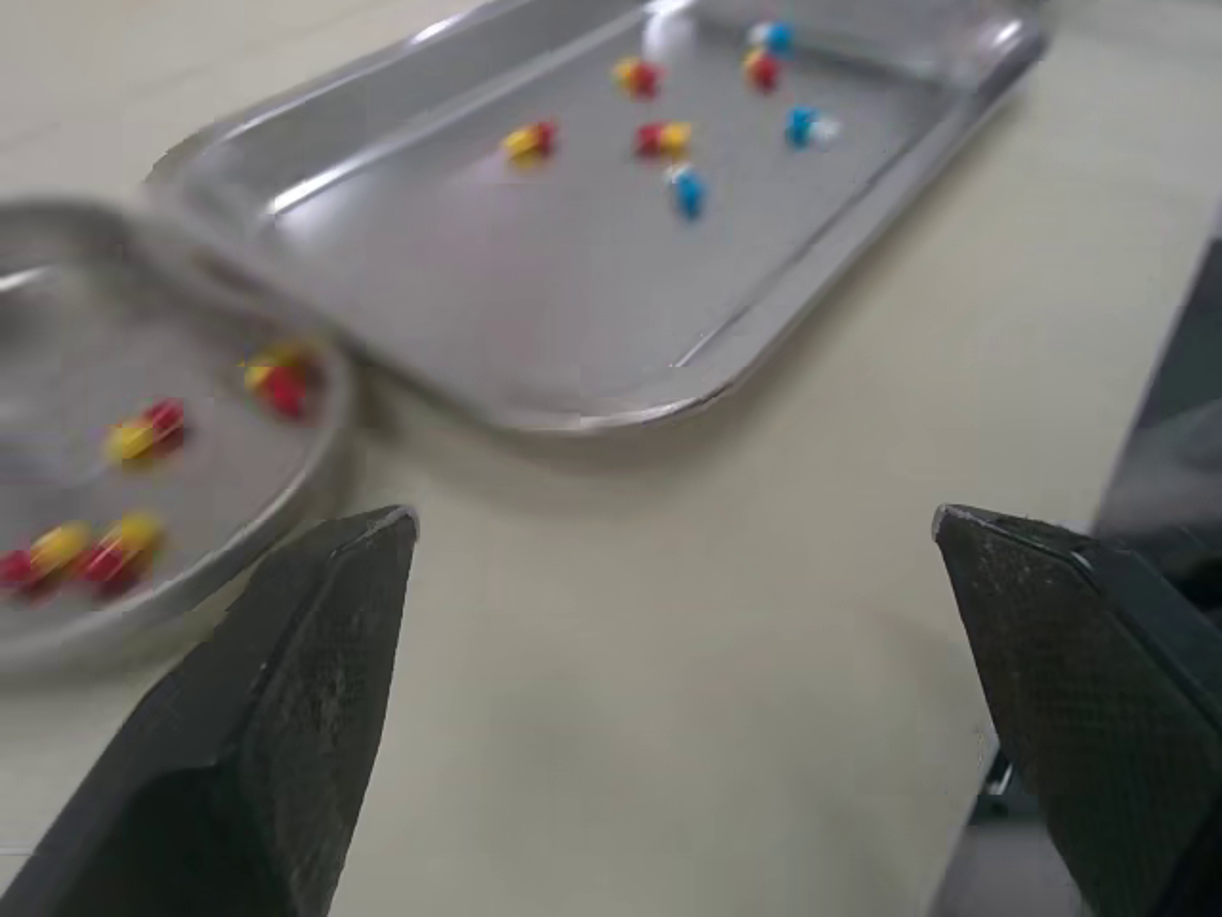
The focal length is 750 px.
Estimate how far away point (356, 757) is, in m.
0.077
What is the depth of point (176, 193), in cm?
22.4
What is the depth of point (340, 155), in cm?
27.8
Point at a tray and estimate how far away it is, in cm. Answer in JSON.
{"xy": [291, 195], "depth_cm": 26.3}
